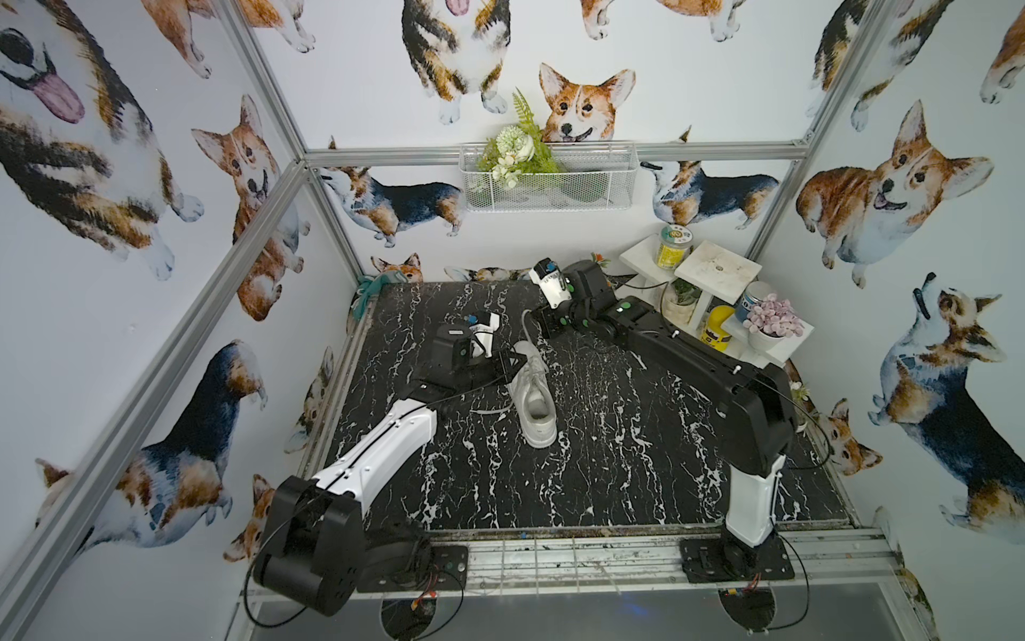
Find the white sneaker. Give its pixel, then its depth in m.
(532, 388), 0.899 m
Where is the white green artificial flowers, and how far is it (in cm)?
(518, 148), 79.0 cm
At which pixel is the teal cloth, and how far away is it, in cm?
(369, 285), 120.7 cm
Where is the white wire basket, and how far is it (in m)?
(609, 179), 0.870 m
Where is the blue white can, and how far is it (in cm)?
(755, 292), 87.2 cm
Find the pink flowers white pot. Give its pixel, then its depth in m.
(774, 319), 0.804 m
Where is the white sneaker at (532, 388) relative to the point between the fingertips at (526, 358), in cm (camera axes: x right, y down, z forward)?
1.1, 7.5, 7.4
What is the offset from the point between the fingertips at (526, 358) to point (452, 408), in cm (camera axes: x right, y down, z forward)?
-11.3, 6.0, -18.9
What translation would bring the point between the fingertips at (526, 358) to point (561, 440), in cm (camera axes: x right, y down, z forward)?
7.8, 19.7, 9.1
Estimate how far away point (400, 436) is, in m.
0.529
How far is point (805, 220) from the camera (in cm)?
100.5
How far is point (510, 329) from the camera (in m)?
1.124
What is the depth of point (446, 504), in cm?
83.3
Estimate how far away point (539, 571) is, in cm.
75.4
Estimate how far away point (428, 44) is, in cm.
79.2
